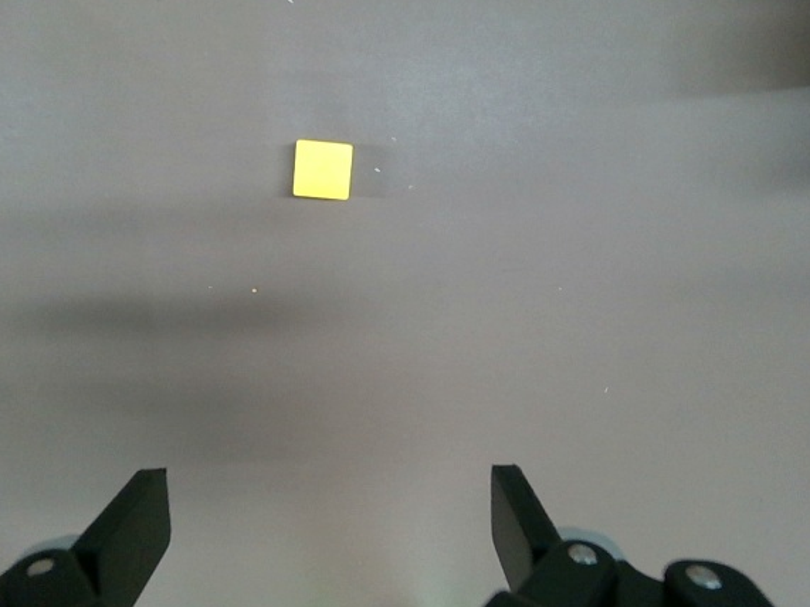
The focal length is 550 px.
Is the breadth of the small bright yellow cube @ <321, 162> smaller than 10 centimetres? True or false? True
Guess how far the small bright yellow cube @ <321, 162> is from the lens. Around 48.2 centimetres.
